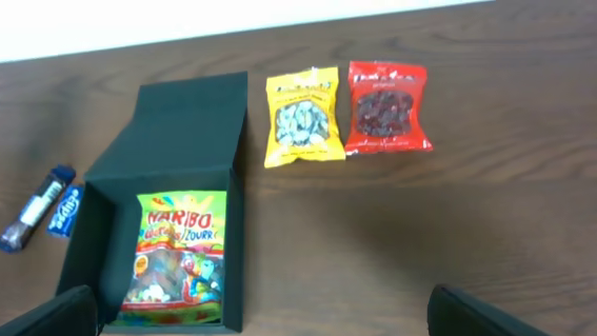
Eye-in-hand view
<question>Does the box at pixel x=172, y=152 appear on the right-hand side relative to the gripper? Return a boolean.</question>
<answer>false</answer>
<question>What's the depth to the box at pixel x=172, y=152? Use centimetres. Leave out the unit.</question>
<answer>45.7</answer>
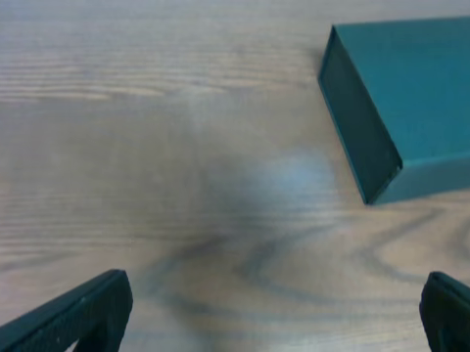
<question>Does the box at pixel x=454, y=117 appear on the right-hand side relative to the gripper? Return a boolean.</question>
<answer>true</answer>
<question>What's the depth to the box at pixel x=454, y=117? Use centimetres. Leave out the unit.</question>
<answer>28.1</answer>
